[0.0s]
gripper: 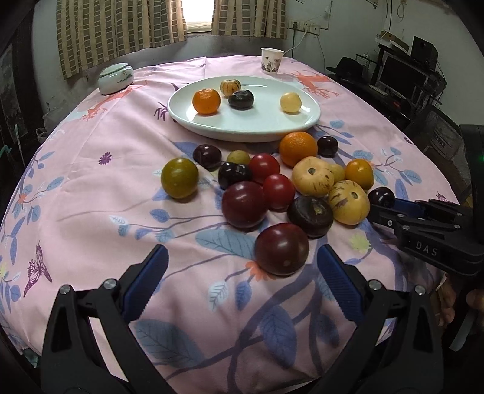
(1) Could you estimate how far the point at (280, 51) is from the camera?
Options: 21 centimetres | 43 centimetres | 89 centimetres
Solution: 43 centimetres
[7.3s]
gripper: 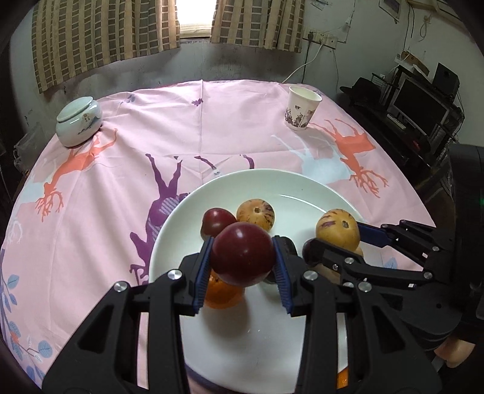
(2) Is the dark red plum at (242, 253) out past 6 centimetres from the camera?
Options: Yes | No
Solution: Yes
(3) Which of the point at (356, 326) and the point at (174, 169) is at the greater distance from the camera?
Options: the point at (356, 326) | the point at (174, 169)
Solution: the point at (174, 169)
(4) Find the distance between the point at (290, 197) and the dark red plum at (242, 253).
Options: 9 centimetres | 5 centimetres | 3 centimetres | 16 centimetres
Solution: 16 centimetres
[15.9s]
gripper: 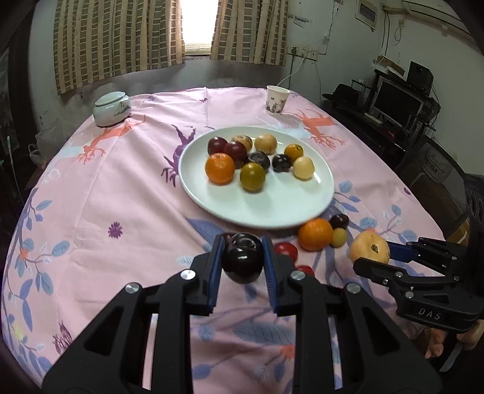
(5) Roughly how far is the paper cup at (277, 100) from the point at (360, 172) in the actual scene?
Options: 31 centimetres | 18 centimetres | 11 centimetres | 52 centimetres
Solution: 31 centimetres
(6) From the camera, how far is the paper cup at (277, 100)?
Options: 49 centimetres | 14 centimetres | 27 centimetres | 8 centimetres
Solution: 49 centimetres
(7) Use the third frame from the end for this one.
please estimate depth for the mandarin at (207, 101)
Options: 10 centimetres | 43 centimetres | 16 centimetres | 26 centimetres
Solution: 26 centimetres
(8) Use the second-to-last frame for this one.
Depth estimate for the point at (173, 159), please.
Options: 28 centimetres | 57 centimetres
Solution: 28 centimetres
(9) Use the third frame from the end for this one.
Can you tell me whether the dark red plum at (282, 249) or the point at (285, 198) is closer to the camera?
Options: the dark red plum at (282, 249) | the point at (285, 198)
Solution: the dark red plum at (282, 249)
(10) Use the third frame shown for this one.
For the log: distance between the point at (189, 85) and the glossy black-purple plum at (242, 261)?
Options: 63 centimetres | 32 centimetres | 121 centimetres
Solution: 121 centimetres
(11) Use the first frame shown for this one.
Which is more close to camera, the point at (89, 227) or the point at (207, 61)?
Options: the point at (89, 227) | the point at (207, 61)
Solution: the point at (89, 227)
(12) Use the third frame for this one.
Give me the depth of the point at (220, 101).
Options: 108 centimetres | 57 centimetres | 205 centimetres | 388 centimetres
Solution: 57 centimetres
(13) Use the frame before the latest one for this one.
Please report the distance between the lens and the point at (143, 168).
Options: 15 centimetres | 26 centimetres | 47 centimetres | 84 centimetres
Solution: 26 centimetres
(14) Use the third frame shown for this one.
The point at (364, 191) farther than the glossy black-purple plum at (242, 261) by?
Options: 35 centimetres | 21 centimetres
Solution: 21 centimetres
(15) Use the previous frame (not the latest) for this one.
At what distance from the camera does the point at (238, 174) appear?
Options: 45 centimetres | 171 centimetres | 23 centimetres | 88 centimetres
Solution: 23 centimetres
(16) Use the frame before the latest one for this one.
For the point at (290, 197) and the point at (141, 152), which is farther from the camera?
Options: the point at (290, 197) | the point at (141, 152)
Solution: the point at (141, 152)
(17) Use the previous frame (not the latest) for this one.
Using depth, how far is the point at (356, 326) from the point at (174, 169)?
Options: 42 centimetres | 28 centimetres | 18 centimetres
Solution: 28 centimetres
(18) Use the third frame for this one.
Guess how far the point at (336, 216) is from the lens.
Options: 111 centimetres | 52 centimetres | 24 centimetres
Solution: 24 centimetres
